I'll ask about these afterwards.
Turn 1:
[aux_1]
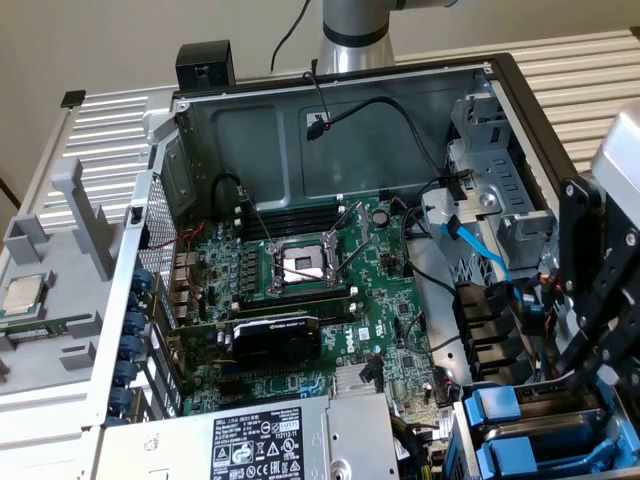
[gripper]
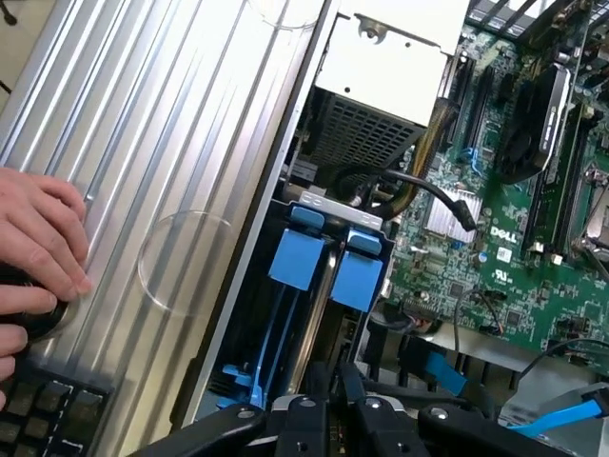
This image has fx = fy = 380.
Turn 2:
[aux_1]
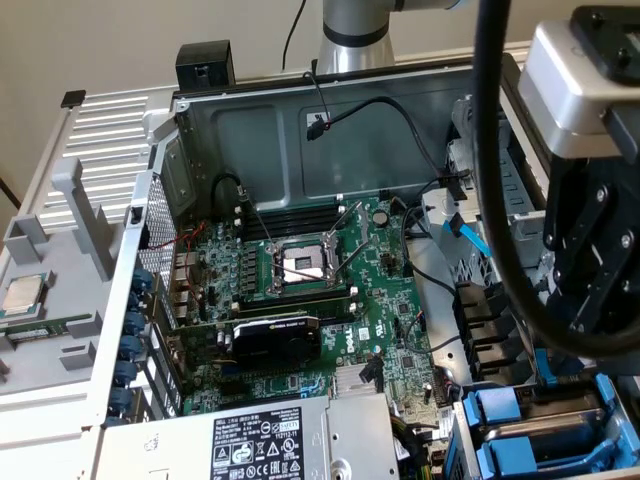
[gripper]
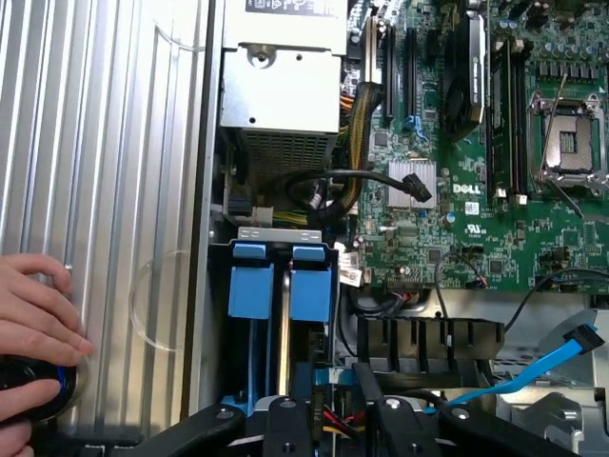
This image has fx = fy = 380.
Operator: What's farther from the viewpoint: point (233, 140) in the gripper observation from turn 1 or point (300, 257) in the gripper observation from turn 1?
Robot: point (233, 140) in the gripper observation from turn 1
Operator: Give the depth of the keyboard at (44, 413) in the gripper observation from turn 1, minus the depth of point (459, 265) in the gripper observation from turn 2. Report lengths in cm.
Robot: -6.2
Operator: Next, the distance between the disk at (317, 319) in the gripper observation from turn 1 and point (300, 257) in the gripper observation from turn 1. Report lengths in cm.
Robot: 3.3
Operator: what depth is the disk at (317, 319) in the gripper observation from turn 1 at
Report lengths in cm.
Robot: 18.9
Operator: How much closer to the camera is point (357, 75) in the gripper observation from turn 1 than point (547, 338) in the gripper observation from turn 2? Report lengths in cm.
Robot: 11.1
